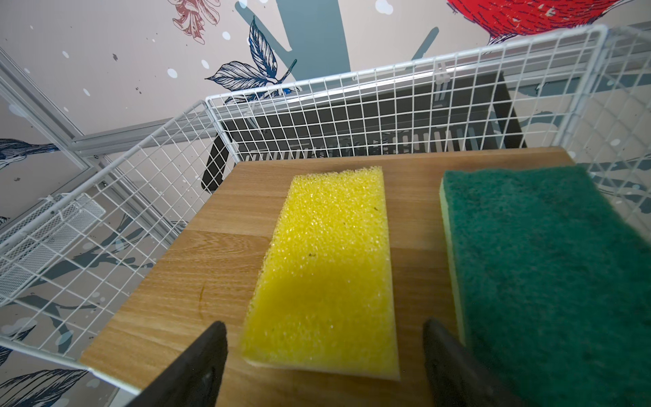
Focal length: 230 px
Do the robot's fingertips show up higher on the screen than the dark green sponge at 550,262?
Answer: no
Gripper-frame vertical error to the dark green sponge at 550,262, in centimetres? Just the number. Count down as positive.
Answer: -2.3
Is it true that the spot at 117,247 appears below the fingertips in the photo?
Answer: no
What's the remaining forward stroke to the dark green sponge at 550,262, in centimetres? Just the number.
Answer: 1.1
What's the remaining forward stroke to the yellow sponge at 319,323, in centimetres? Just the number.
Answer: 0.6
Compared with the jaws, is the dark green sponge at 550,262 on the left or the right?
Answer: right
